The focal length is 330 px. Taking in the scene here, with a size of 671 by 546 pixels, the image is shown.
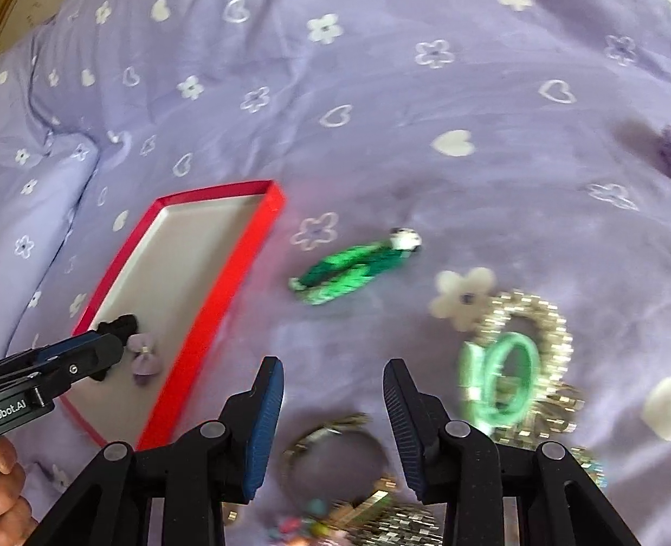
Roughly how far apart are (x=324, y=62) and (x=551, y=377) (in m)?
0.41

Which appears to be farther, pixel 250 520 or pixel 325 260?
pixel 325 260

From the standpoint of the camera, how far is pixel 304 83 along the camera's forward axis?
1.268ft

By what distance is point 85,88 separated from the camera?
0.46 m

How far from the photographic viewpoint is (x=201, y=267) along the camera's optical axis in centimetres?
31.8

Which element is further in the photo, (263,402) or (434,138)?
(434,138)

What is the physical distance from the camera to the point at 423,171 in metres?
0.26

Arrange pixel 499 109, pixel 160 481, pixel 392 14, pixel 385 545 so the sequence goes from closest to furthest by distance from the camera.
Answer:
pixel 160 481
pixel 385 545
pixel 499 109
pixel 392 14

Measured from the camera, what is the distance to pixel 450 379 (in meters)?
0.16

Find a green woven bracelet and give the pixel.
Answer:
[349, 269]

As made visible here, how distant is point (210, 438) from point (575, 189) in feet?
0.85

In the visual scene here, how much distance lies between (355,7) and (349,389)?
0.42 meters

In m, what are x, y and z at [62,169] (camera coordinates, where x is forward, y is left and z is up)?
(0.516, 0.584, 0.227)

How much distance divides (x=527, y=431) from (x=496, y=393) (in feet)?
0.09

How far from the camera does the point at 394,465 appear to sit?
147 mm

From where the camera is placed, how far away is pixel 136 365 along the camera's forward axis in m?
0.25

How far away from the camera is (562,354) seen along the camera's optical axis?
13.9 cm

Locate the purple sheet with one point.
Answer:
[376, 71]

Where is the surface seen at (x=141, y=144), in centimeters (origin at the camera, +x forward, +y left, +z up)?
(51.6, 36.1, 24.3)
